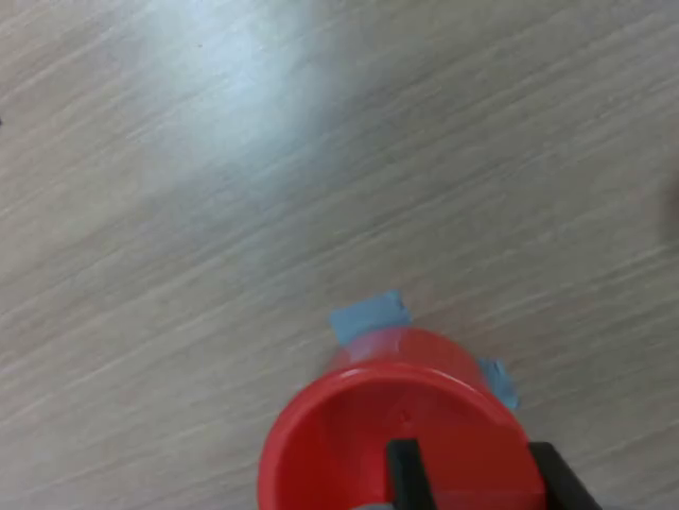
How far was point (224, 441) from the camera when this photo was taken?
0.306 metres

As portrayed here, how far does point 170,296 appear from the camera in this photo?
0.297 meters

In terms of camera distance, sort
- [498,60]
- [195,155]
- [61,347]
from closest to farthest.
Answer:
[498,60] < [195,155] < [61,347]

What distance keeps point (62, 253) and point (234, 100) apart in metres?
0.108

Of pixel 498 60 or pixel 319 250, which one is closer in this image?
pixel 498 60

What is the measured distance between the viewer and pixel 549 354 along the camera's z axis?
279 mm

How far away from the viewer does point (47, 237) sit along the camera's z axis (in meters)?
0.300

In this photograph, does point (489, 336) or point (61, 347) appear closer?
point (489, 336)

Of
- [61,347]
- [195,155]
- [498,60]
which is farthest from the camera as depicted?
[61,347]

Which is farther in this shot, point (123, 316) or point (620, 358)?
point (123, 316)

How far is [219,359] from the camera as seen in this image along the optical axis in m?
0.299

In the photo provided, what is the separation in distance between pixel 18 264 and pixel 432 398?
0.653 feet

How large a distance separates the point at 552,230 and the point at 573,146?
35 mm

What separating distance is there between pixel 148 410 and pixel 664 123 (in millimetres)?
256

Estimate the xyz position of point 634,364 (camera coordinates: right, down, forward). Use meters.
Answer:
(0.124, 0.045, 0.275)

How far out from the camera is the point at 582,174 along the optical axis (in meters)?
0.264

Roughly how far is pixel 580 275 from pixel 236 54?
0.171 meters

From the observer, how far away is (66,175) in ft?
0.961

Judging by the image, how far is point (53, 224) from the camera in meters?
0.298

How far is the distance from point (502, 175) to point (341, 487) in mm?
149

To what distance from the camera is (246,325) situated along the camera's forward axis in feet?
0.966

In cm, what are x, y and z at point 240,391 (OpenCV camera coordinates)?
(-4.5, 6.2, 30.0)

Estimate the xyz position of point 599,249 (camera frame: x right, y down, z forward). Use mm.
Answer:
(107, -3, 268)
